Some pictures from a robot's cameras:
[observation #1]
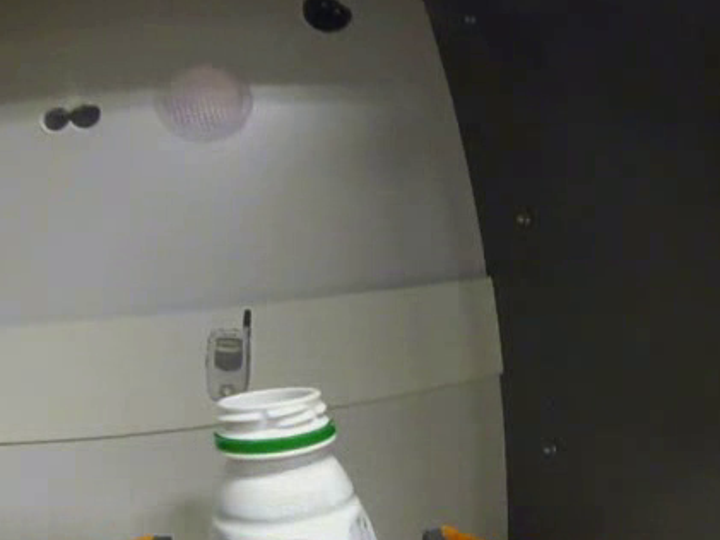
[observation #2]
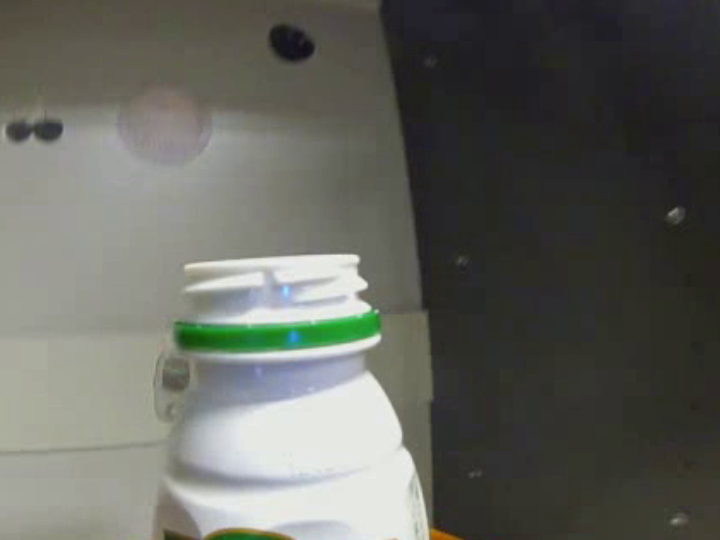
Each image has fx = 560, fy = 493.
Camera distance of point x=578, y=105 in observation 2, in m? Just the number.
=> 0.260
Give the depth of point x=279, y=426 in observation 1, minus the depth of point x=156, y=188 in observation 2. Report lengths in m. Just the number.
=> -0.159
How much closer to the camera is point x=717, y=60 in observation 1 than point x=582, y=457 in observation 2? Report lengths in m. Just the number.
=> 0.086
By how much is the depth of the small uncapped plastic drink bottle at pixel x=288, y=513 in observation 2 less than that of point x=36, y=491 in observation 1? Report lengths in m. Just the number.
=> 0.171
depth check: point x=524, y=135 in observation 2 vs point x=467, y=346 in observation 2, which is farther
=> point x=467, y=346 in observation 2
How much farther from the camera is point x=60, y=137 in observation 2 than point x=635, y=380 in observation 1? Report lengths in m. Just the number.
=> 0.048
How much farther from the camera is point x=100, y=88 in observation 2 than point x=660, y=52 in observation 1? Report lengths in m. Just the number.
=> 0.109
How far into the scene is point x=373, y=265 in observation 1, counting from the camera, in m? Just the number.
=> 0.353
